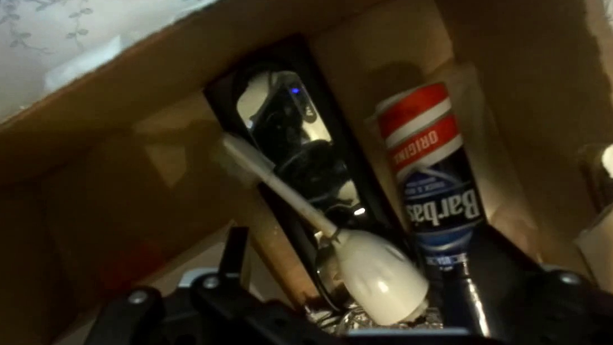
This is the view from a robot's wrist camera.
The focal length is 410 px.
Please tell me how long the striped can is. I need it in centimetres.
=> approx. 8.6 cm
